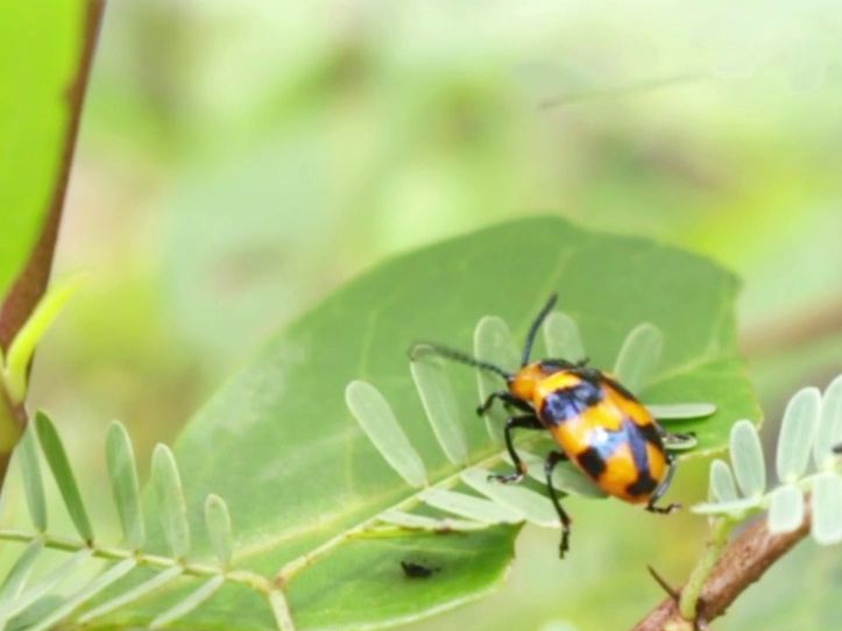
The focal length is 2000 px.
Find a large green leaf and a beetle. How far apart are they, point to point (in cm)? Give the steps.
Large green leaf: at (368, 340), depth ≈ 8.5 cm
Beetle: at (578, 426), depth ≈ 8.5 cm
Gap in the image plane ≈ 1.0 cm
Depth gap = 8.5 - 8.5 = 0.0 cm
Straight-line distance = √(gap in the image plane² + depth gap²) = √(1.0² + 0.0²) = 1.0 cm
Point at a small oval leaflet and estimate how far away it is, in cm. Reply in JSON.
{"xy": [170, 501], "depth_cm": 7.8}
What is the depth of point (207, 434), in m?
0.08
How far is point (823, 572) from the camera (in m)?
0.12
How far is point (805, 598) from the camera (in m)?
0.12
